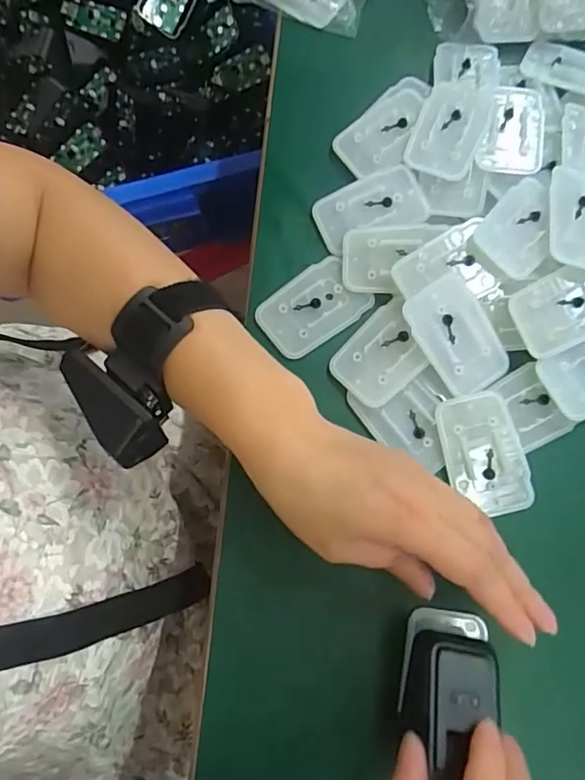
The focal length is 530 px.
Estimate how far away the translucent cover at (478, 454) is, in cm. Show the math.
Edges: (470, 395), (499, 516)
Physical span ≈ 7.2 cm
Span in the image = √((499 − 470)² + (516 − 395)²) = 124 px
Depth = focal length × physical span / span in the image = 530 × 7.2 / 124 = 30.8 cm
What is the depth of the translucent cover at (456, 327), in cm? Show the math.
Edges: (424, 288), (488, 386)
Physical span ≈ 6.9 cm
Span in the image = √((488 − 424)² + (386 − 288)²) = 117 px
Depth = focal length × physical span / span in the image = 530 × 6.9 / 117 = 31.3 cm
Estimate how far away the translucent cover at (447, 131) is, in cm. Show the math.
Edges: (464, 84), (432, 176)
Physical span ≈ 6.3 cm
Span in the image = √((464 − 432)² + (176 − 84)²) = 97 px
Depth = focal length × physical span / span in the image = 530 × 6.3 / 97 = 34.4 cm
